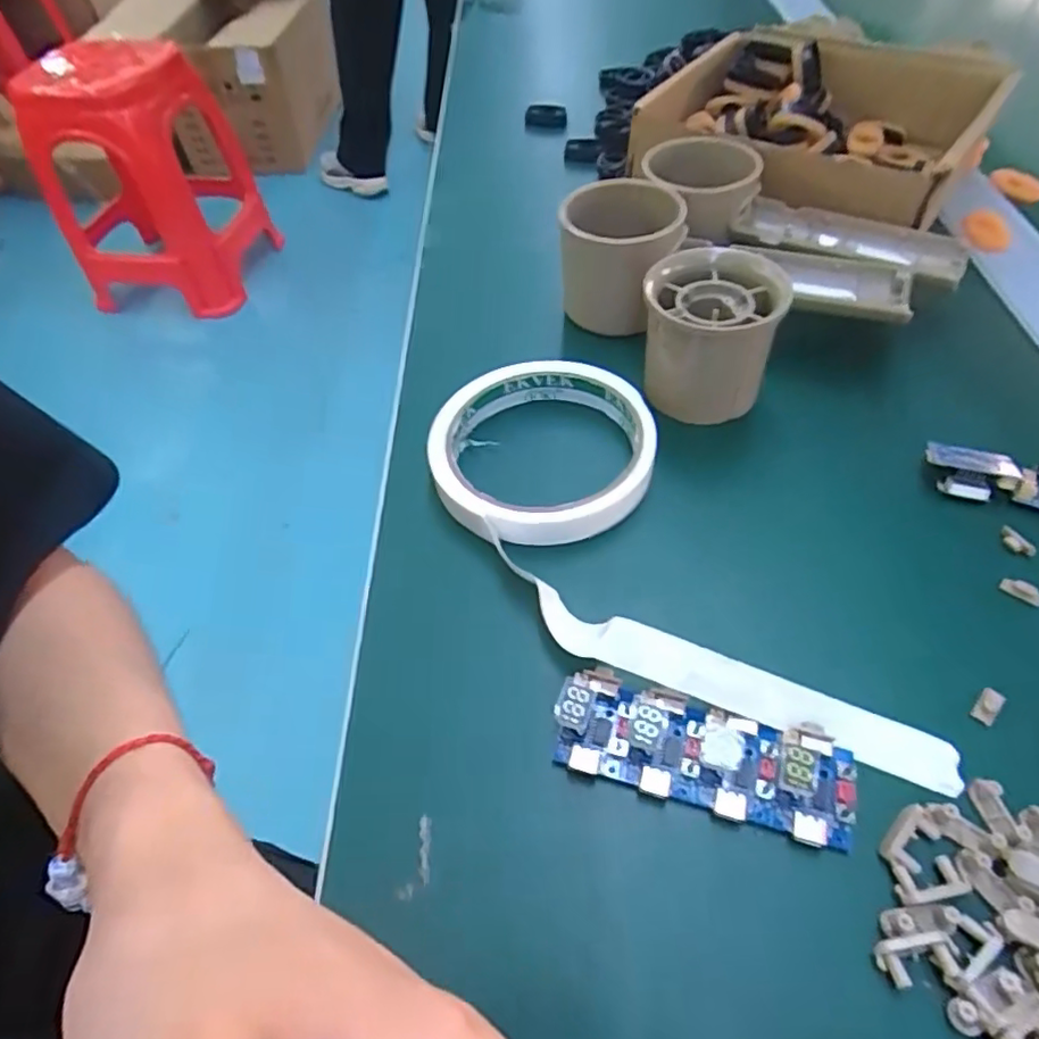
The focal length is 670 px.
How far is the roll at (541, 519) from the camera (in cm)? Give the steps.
Endpoints: (426, 453), (657, 453)
Physical size ≈ 9.7 cm
Apparent size = 657 - 426 = 231 px
Distance = focal length × physical size / apparent size = 670 × 9.7 / 231 = 28.1 cm
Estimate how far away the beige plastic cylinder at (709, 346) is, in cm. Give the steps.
Endpoints: (717, 246), (717, 424)
Physical size ≈ 7.8 cm
Apparent size = 424 - 246 = 178 px
Distance = focal length × physical size / apparent size = 670 × 7.8 / 178 = 29.4 cm
